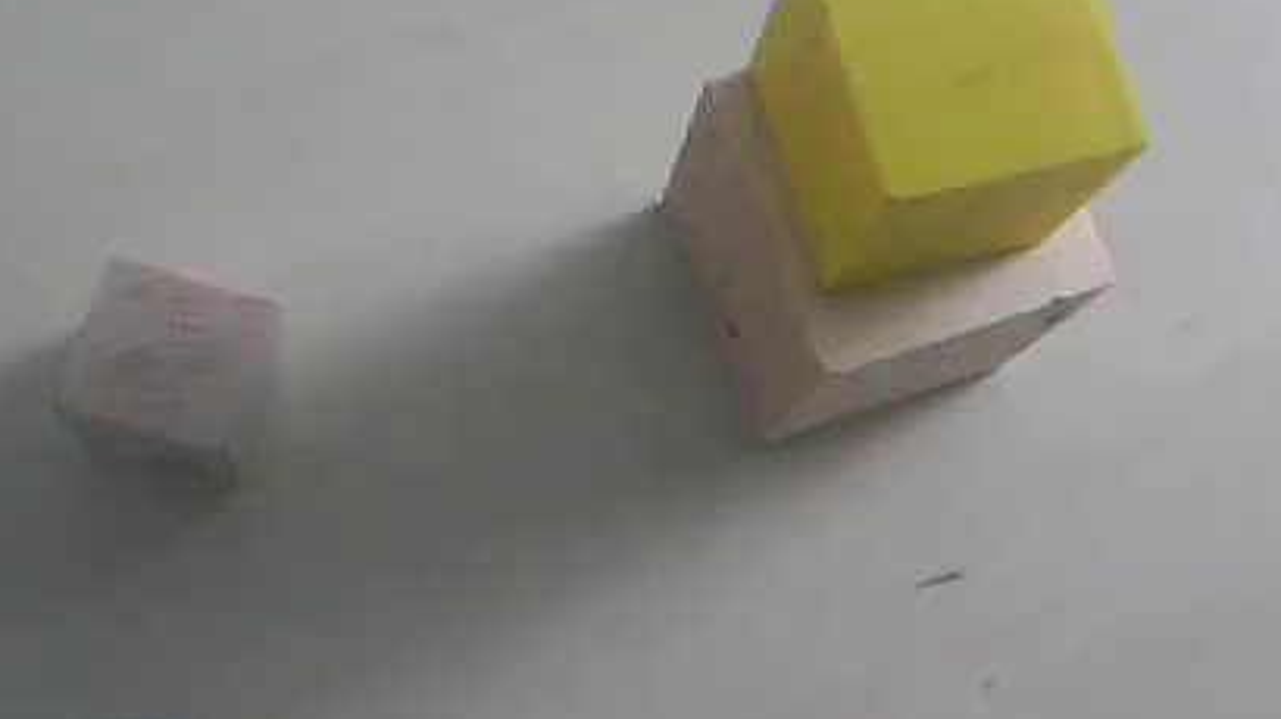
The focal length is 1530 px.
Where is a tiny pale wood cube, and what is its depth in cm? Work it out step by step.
Position in the image: (170, 364)
Edge pixels: (143, 458), (201, 283)
Apparent size = √((201 - 143)² + (458 - 283)²) = 184 px
True size ≈ 4.3 cm
Depth = focal length · true size / apparent size = 1530 · 4.3 / 184 = 35.8 cm
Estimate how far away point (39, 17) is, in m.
0.408
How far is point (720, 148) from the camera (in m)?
0.370
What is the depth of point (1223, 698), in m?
0.447
